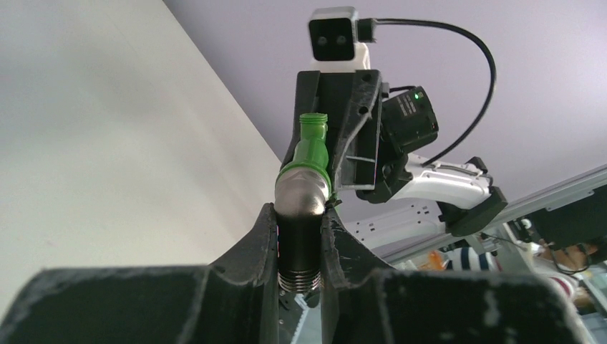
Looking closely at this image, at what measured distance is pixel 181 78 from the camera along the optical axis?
28.02 inches

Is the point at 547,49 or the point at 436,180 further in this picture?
the point at 547,49

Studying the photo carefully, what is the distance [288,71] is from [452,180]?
1.824 feet

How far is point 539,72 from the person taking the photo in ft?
2.258

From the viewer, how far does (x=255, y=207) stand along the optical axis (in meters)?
0.693

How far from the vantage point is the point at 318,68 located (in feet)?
0.962

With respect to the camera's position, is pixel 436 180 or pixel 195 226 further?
pixel 195 226

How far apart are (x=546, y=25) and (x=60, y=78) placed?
3.057 ft

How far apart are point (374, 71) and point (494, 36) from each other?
2.014 ft

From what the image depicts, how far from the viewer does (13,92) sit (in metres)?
0.414

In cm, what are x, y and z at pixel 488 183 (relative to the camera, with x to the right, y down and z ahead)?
(29.7, 1.7, 49.6)

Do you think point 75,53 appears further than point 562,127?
No

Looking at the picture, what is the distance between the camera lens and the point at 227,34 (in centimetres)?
85.4

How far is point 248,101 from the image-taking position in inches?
35.80

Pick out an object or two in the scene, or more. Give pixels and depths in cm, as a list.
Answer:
- grey elbow fitting (303, 203): 12.2 cm

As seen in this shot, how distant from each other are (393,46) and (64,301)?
0.825 meters

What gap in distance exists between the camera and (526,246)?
0.978m

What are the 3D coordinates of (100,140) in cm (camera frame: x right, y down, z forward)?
(-32.0, -5.2, 47.7)
